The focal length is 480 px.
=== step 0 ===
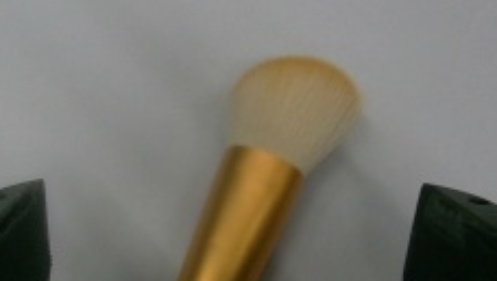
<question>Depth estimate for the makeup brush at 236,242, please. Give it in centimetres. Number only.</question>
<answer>11.7</answer>
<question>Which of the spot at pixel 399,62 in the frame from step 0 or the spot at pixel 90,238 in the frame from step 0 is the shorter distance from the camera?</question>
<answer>spot at pixel 90,238 in the frame from step 0</answer>
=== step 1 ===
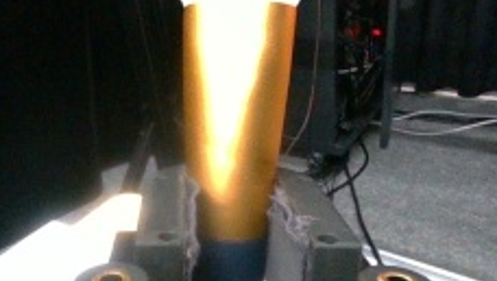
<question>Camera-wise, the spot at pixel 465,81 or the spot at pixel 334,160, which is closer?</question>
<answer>spot at pixel 334,160</answer>
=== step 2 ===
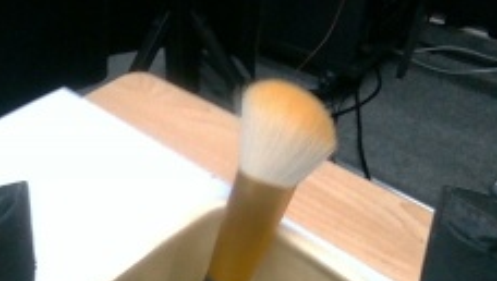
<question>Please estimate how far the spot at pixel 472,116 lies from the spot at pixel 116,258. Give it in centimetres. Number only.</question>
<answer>151.4</answer>
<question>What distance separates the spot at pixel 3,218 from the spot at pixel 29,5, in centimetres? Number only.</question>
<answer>98.2</answer>
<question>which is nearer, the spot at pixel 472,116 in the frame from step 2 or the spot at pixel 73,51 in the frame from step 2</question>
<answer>spot at pixel 73,51 in the frame from step 2</answer>
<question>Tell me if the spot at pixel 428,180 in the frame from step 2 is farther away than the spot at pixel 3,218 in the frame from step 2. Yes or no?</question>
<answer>yes</answer>
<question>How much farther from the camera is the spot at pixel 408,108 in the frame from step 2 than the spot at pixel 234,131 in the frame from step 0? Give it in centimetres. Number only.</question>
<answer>149.0</answer>
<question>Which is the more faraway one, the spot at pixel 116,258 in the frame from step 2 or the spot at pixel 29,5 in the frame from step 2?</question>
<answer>spot at pixel 29,5 in the frame from step 2</answer>
